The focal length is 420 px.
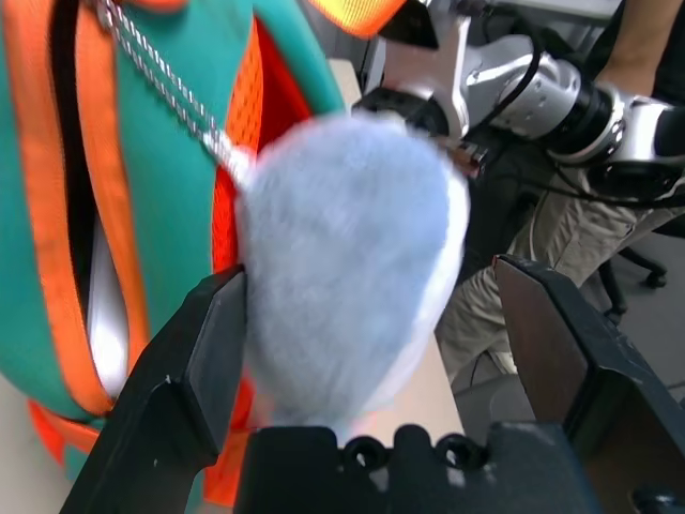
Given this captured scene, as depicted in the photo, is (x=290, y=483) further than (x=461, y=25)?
No

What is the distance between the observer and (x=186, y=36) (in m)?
0.105

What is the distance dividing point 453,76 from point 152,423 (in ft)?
0.783

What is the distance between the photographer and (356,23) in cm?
15.9

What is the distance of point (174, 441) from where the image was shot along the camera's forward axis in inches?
3.14

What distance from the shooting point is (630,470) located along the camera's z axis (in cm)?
7.3

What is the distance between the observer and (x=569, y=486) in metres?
0.061

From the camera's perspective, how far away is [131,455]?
0.066 meters

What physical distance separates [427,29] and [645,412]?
8.21 inches

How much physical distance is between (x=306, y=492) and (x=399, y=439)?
17 millimetres

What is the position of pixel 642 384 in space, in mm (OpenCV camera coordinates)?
(51, 22, 72)

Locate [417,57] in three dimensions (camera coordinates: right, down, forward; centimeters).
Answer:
(4.2, -11.6, 24.4)

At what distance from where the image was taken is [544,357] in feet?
0.315

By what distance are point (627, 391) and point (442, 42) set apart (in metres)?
0.211

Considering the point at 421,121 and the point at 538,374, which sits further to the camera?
the point at 421,121

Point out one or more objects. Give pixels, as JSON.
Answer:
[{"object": "bead chain", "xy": [162, 75]}]

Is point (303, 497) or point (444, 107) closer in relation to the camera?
point (303, 497)

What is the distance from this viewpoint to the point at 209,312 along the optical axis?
0.312ft
